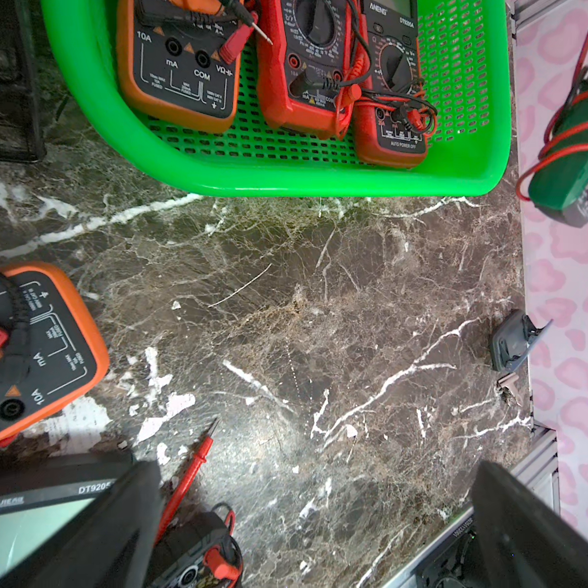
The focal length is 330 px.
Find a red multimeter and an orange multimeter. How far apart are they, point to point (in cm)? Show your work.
Red multimeter: at (306, 27), depth ~ 24.5 cm
Orange multimeter: at (179, 80), depth ~ 21.5 cm
Difference across the image ~ 9.9 cm
Depth difference = 24.5 - 21.5 = 3.0 cm
Straight-line distance = sqrt(difference across the image**2 + depth difference**2) = sqrt(9.9**2 + 3.0**2) = 10.3 cm
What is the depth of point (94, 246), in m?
0.223
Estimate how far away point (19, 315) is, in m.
0.164
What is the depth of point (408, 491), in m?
0.404
